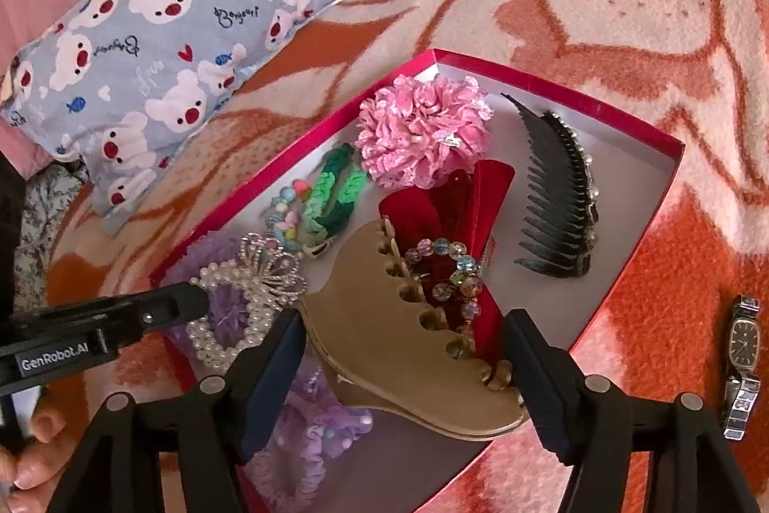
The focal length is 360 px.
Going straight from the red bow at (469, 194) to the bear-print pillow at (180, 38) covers 0.347 metres.
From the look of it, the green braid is 0.220 metres from the camera.
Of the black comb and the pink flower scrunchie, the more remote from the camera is the pink flower scrunchie.
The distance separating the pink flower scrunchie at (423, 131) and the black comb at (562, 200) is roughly 0.087 metres.
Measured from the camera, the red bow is 0.174 metres away.
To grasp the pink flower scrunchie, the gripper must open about 0.078 metres.
